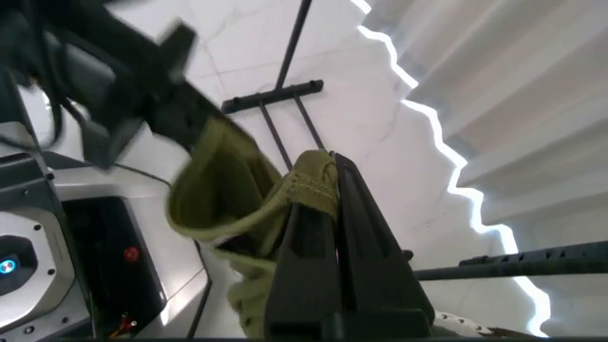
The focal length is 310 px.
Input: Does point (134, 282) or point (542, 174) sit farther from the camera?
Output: point (542, 174)
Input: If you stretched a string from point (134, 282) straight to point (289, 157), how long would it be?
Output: 61.7cm
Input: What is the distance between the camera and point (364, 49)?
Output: 139.4cm
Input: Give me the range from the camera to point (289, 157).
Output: 108.8cm
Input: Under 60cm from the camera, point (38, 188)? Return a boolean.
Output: true
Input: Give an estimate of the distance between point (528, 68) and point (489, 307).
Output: 84.0cm
